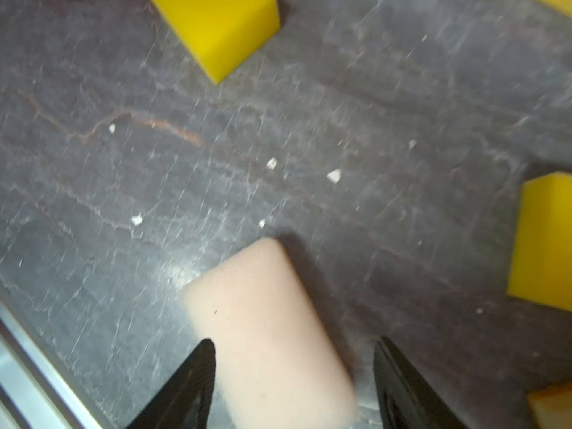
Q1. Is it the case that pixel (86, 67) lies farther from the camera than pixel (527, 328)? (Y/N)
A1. Y.

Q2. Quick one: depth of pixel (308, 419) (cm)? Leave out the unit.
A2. 14.8

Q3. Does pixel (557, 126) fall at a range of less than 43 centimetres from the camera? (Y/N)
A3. Y.

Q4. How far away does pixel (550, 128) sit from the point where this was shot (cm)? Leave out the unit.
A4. 17.2

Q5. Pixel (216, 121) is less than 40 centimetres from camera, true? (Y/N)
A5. Y.

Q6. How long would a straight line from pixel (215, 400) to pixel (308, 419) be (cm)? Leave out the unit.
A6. 7.2

